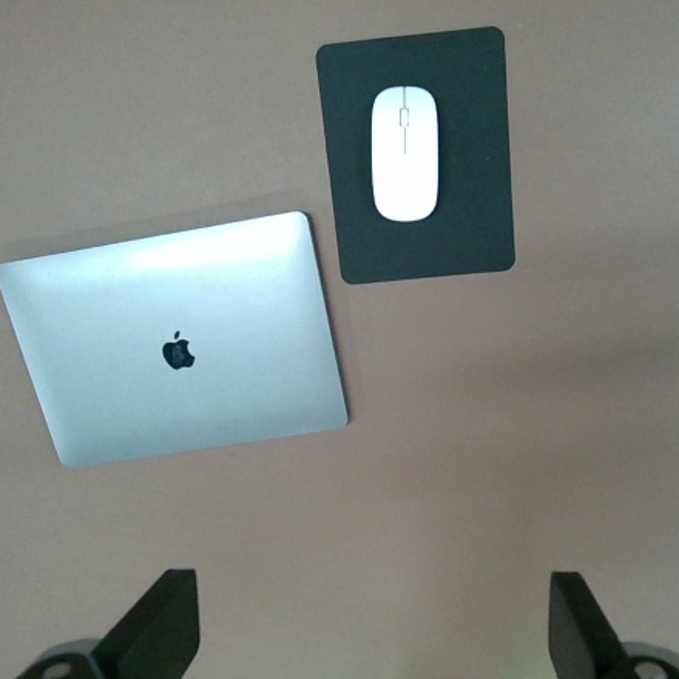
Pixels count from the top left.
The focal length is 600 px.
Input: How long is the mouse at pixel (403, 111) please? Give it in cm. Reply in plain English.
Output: The longest visible dimension of the mouse at pixel (403, 111) is 11.1 cm.
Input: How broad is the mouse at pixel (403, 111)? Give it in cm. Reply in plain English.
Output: Edge to edge, the mouse at pixel (403, 111) spans 5.6 cm.
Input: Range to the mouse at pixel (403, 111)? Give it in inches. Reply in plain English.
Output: In this image, the depth of the mouse at pixel (403, 111) is roughly 20.0 in.
